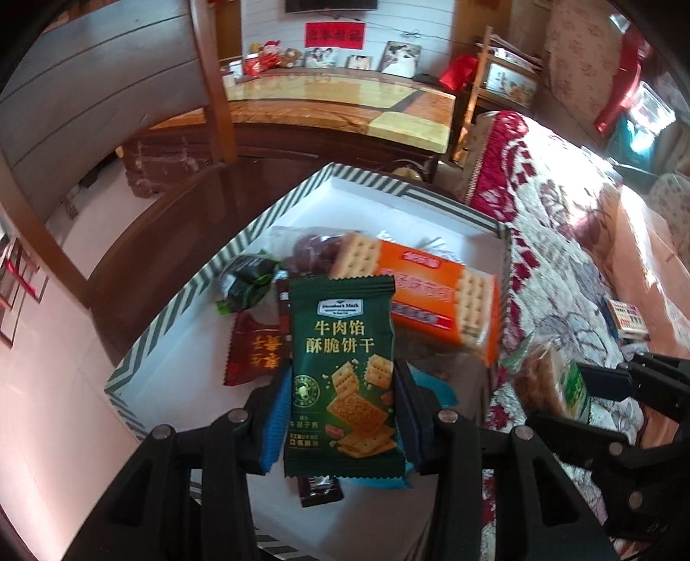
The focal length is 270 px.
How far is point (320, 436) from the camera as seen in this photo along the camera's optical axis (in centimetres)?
10.0

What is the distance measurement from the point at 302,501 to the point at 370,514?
4.3 cm

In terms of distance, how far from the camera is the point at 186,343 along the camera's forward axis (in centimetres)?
18.3

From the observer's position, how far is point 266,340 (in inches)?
6.35

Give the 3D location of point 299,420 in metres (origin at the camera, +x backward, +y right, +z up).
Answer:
(-0.103, -0.018, -0.052)

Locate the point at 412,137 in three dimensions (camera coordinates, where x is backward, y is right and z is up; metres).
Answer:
(-0.439, 0.139, 0.314)

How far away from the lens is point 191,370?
0.561 feet

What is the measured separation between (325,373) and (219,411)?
10.0 cm

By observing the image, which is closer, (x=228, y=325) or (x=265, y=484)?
(x=265, y=484)

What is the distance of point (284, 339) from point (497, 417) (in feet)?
0.58

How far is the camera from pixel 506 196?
37.5cm

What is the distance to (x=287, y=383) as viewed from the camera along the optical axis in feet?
0.34

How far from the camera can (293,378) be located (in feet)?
0.36

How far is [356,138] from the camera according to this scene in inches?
19.85

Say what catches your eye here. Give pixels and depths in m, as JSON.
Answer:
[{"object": "green cracker packet", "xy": [343, 379], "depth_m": 0.109}, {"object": "orange cracker pack", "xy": [431, 297], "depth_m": 0.154}, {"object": "striped box", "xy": [180, 310], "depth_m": 0.177}]

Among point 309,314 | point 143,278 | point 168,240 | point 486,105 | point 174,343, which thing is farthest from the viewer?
point 486,105

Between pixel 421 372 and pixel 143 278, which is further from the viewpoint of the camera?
pixel 143 278
